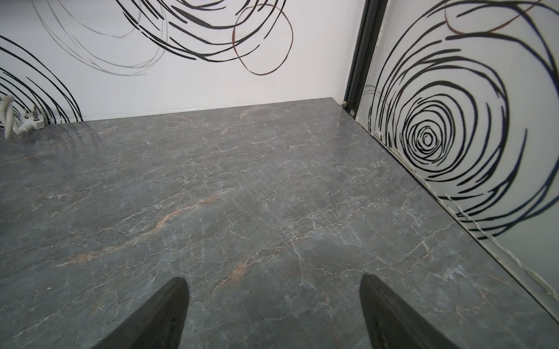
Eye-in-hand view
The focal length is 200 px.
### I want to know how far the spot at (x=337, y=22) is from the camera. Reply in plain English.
The camera is separated from the spot at (x=337, y=22) by 40.1 cm.

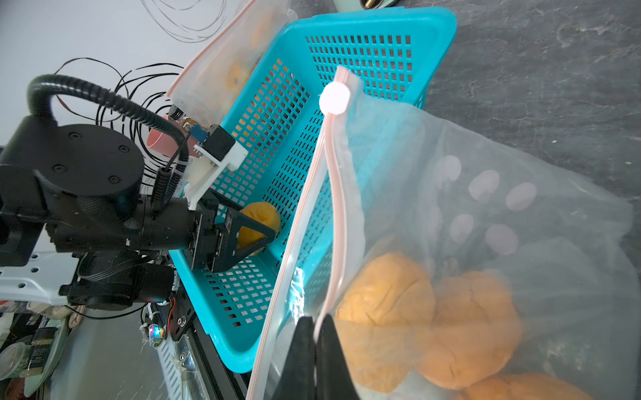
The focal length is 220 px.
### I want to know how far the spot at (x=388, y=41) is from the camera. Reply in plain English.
The camera is separated from the spot at (x=388, y=41) by 24.6 cm.

